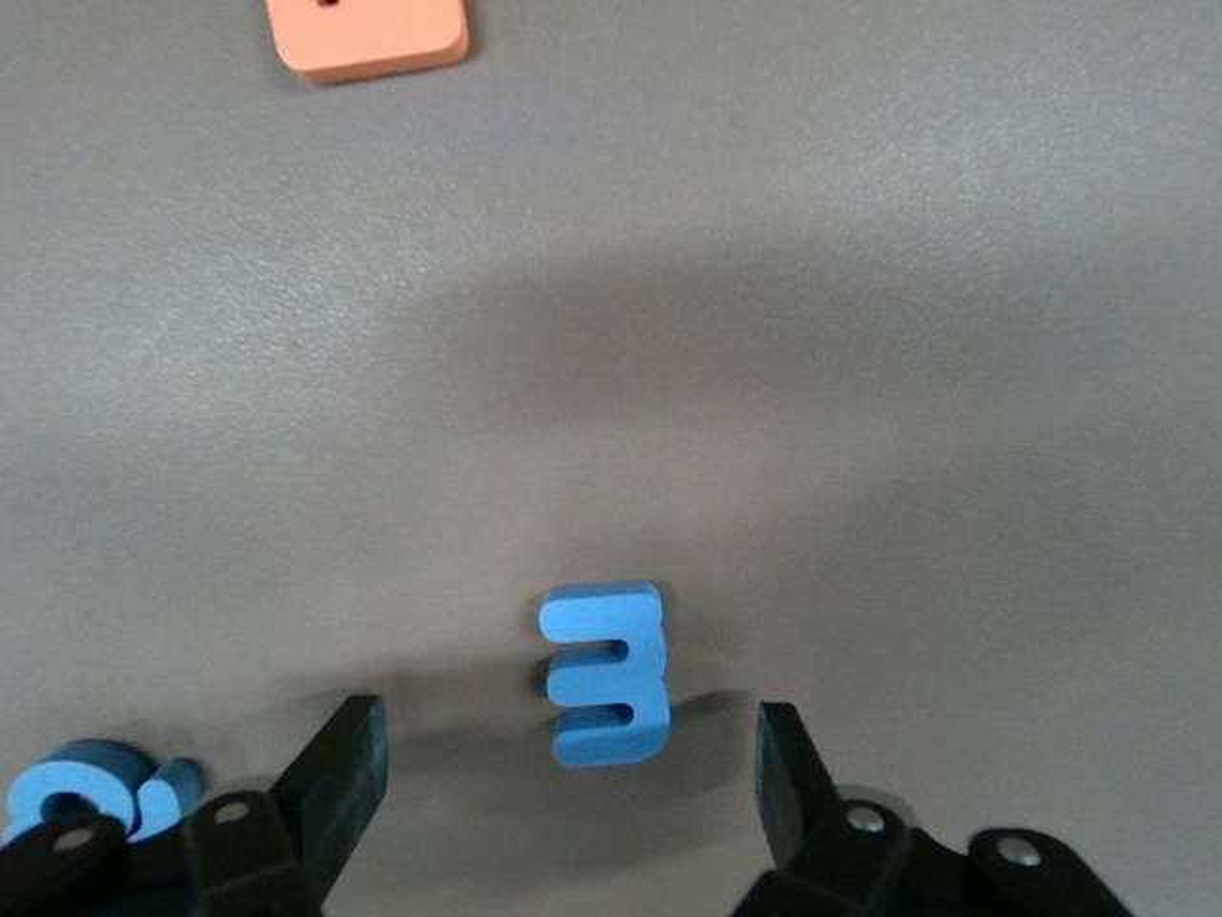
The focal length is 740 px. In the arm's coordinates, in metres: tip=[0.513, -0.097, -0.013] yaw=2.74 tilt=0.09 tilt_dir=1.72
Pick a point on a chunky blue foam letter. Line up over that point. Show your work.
Chunky blue foam letter: pixel (621, 725)
Where the gripper would land: (570, 746)
Offset right in the picture: about 0.011 m
Offset up in the picture: about 0.012 m
Picture right, in the arm's axes = (cos(yaw), sin(yaw)) = (cos(2.74), sin(2.74)) = (-0.920, 0.391)
Picture up, in the arm's axes = (-sin(yaw), cos(yaw)) = (-0.391, -0.920)
Move = offset right * picture right + offset up * picture up = 0.011 * (-0.920, 0.391) + 0.012 * (-0.391, -0.920) = (-0.015, -0.007) m
New position = tip + move = (0.513, -0.097) + (-0.015, -0.007) = (0.498, -0.104) m
Length of the move = sqrt((-0.015)^2 + (-0.007)^2) = 0.017 m
Lined up before the move (within 0.02 m)? 0.017 < 0.02, so yes
